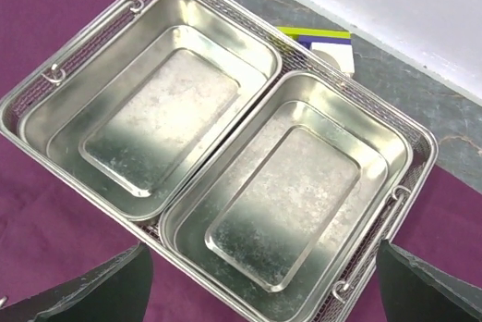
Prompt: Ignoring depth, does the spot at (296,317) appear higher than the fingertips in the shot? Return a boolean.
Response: False.

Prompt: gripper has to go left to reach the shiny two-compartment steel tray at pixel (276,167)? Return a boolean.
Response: false

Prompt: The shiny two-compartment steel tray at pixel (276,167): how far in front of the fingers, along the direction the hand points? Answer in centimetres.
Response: 22.1 cm in the pointing direction.

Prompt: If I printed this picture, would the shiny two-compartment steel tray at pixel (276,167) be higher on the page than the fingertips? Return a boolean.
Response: True.

